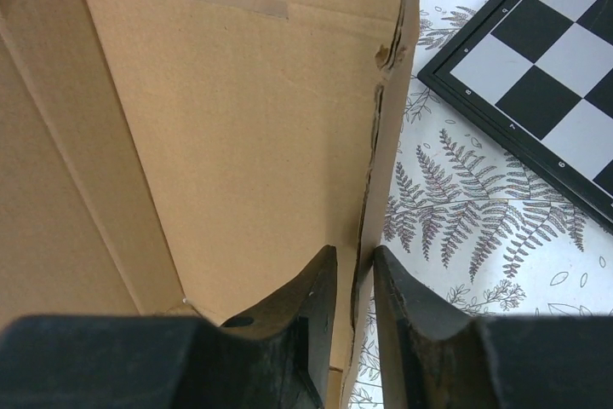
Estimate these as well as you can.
Relative to the chessboard at x=576, y=77, is the camera's pointing error a rightward one?
Options: no | yes
=> no
If you covered the half of the photo that doesn't show the part of the box at x=197, y=117, which half would stay visible, right or left?
Options: right | left
=> left
